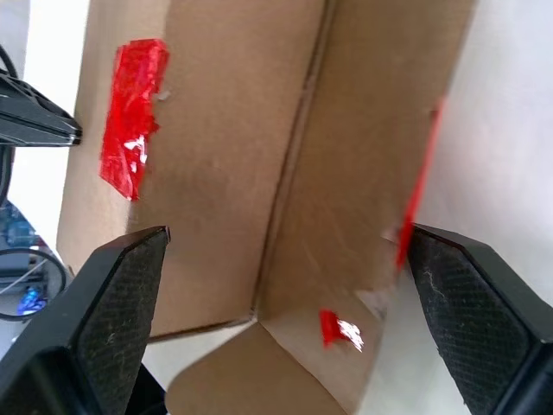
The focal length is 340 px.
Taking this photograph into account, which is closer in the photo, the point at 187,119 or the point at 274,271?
the point at 187,119

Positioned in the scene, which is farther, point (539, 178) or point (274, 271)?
point (274, 271)

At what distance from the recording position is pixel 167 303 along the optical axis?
0.353 feet

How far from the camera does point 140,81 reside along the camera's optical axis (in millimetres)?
89

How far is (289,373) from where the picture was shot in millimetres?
116

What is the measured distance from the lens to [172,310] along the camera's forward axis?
0.110 metres

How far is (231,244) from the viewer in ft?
0.390

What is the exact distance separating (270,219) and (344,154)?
38 mm

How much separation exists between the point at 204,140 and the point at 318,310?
66 mm

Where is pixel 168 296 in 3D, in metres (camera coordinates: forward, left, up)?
(0.108, 0.032, -0.029)

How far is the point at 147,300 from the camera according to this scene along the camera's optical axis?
0.083 m

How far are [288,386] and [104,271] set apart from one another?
7.6cm

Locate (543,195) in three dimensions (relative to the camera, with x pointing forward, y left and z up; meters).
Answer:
(0.085, -0.069, 0.003)

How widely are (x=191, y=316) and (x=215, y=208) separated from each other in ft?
0.127

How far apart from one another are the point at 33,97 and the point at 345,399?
0.517ft

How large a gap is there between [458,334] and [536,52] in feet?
0.238

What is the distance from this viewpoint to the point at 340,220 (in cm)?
10.6

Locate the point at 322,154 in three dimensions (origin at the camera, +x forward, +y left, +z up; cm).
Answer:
(11.5, -1.8, 1.7)

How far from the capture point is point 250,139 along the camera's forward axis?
113 mm

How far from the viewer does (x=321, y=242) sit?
0.114 m
